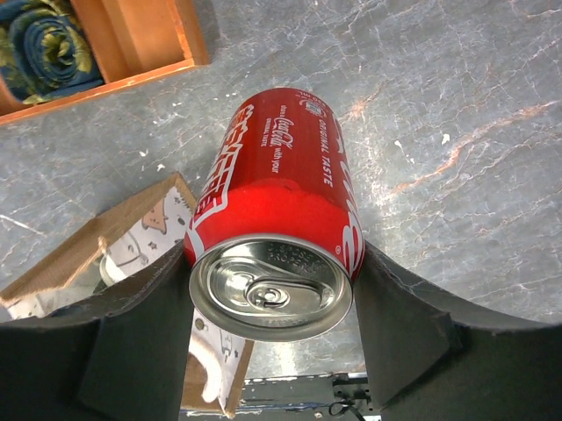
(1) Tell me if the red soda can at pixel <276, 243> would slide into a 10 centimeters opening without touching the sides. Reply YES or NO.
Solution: YES
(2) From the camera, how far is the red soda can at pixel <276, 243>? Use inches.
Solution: 4.0 inches
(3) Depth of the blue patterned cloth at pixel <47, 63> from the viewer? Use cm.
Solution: 33.0 centimeters
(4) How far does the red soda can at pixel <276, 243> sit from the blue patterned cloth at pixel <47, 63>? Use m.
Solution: 0.356 meters
